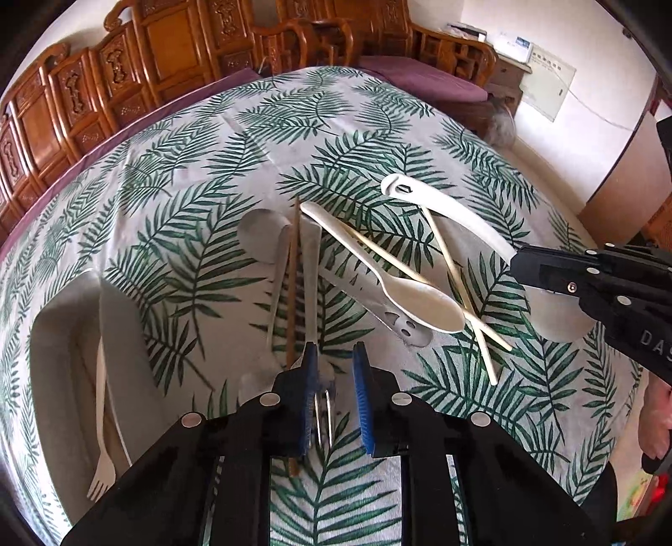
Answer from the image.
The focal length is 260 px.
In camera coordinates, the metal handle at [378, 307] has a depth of 0.173 m.
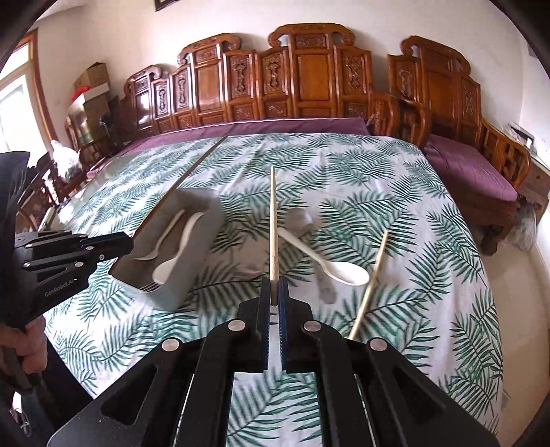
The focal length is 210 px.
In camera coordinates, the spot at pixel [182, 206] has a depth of 0.387 m.
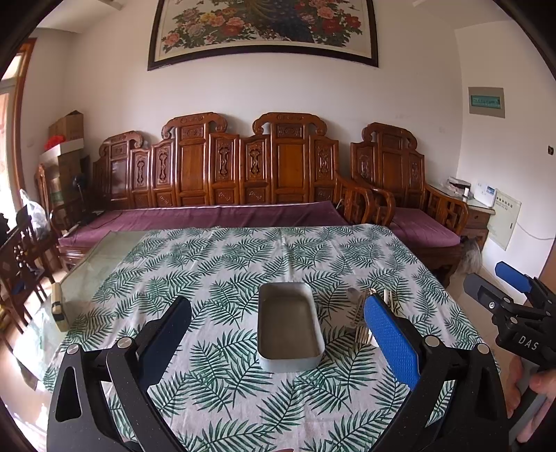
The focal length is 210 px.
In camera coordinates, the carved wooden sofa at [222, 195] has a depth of 1.455 m.
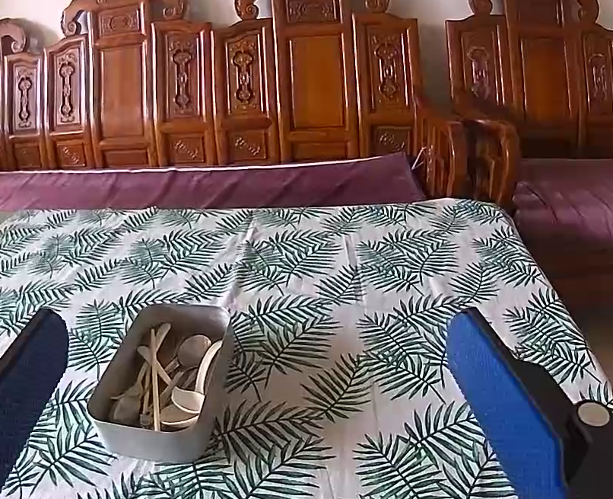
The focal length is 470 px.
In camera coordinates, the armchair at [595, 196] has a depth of 1.112 m.
